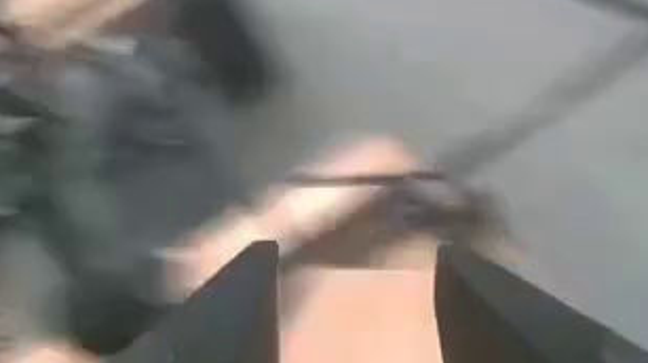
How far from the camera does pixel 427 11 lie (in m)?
2.873

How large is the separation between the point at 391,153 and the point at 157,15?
1.869 meters

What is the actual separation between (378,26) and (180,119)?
95.8 centimetres

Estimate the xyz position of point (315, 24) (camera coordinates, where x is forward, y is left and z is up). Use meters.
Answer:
(3.174, 0.043, 0.727)

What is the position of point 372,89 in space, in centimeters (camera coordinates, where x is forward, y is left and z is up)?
(262.5, -18.1, 35.0)

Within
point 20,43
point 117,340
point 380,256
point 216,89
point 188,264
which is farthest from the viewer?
point 216,89

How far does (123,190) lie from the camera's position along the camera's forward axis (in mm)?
2374

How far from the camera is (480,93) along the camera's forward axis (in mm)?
2356

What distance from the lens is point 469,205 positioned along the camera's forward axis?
2.535 ft

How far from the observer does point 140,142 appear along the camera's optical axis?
2.553 m

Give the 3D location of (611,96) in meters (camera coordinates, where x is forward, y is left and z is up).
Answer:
(2.101, -0.864, 0.259)

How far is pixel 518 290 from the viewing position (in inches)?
3.51

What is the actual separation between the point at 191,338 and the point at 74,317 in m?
0.687

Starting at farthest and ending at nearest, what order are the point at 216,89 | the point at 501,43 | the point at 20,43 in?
the point at 216,89
the point at 501,43
the point at 20,43

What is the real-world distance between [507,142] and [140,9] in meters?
1.154

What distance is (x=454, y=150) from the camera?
7.216 feet

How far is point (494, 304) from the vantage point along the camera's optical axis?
8.5cm

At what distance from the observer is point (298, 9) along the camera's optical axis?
334.8 cm

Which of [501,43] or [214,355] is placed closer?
[214,355]

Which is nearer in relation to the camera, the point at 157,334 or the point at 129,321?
the point at 157,334

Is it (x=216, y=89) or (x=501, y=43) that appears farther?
(x=216, y=89)

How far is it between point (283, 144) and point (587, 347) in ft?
8.268

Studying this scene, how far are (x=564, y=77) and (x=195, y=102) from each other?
1.399m
